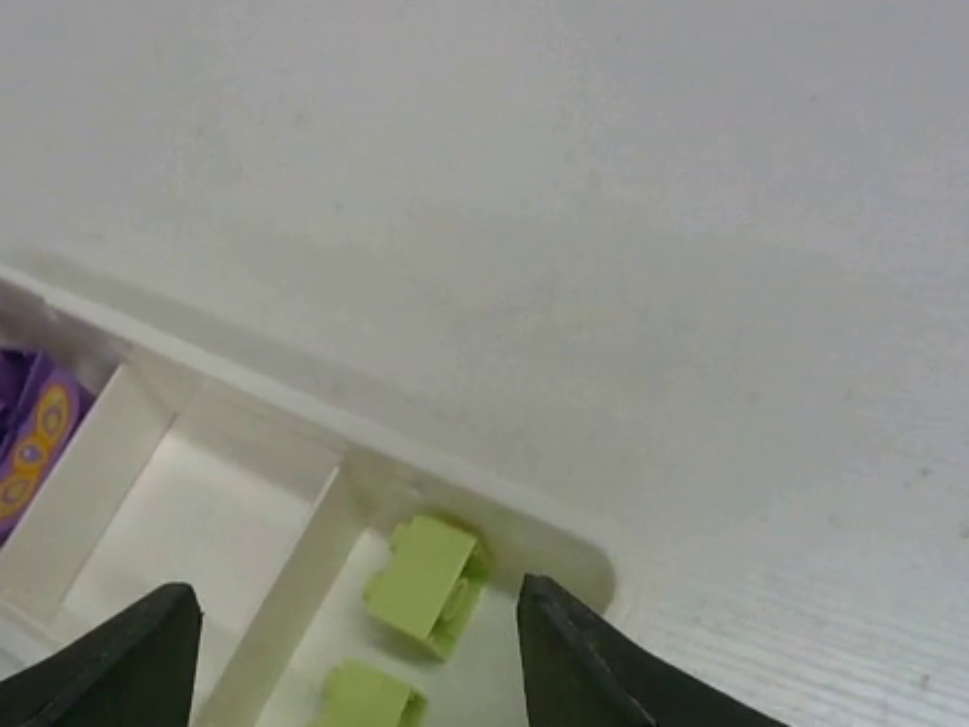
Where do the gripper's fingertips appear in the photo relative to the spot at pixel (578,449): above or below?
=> below
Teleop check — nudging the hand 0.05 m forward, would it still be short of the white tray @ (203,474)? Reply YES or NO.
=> YES
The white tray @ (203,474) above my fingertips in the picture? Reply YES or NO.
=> YES
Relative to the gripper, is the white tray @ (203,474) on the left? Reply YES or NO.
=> YES
